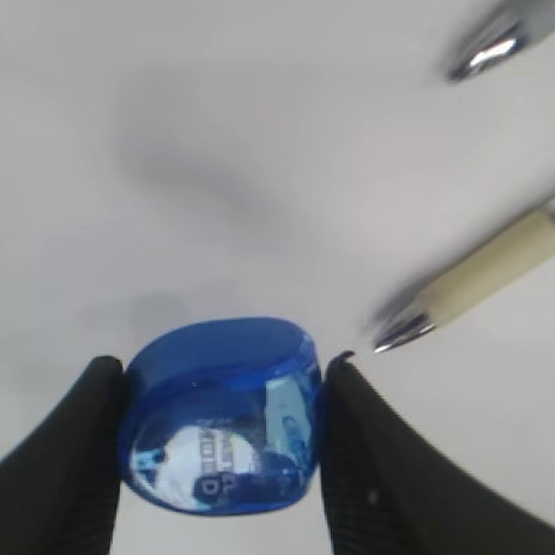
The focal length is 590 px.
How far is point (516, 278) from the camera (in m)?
0.165
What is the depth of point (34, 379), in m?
0.166
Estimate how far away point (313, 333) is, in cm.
17.2
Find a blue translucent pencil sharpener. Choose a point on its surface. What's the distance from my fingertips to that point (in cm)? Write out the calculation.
Where the fingertips would meet: at (223, 403), depth ≈ 12.0 cm
Blue translucent pencil sharpener: at (219, 438), depth ≈ 10.2 cm
Ahead = object depth − fingertip depth = 10.2 − 12.0 = -1.8 cm
Right of the fingertips ≈ -0.1 cm
Down from the fingertips ≈ 0.1 cm
Total distance = √(ahead² + right² + down²) = √((-1.8)² + (-0.1)² + 0.1²) = 1.8 cm
